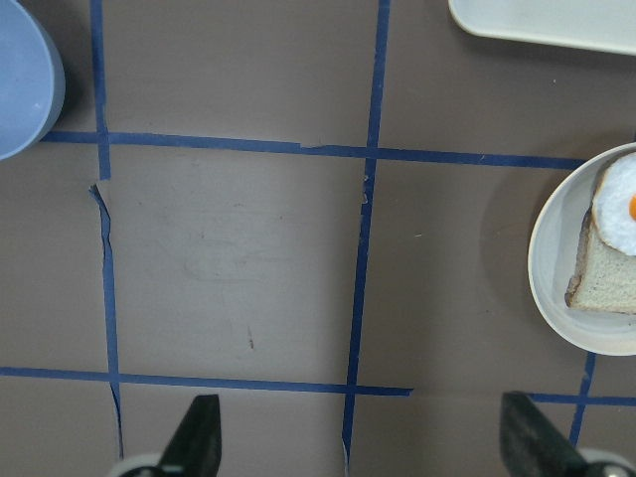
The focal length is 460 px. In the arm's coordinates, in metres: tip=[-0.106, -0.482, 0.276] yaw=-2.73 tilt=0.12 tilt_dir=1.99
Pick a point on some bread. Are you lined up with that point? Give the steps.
Bread: pixel (601, 285)
Going straight down, the gripper lands at: (333, 233)
Error right in the image: about 0.248 m
Error up in the image: about -0.048 m
Image right, in the arm's axes = (cos(yaw), sin(yaw)) = (cos(-2.73), sin(-2.73)) = (-0.916, -0.400)
Image up, in the arm's axes = (-sin(yaw), cos(yaw)) = (0.400, -0.916)
Move = error right * image right + error up * image up = 0.248 * (-0.916, -0.400) + (-0.048) * (0.400, -0.916) = (-0.246, -0.055) m
Target = tip + move = (-0.106, -0.482) + (-0.246, -0.055) = (-0.352, -0.537) m
Length of the move = sqrt((-0.246)^2 + (-0.055)^2) = 0.252 m
Lined up (within 0.02 m)? 0.252 >= 0.02, so no
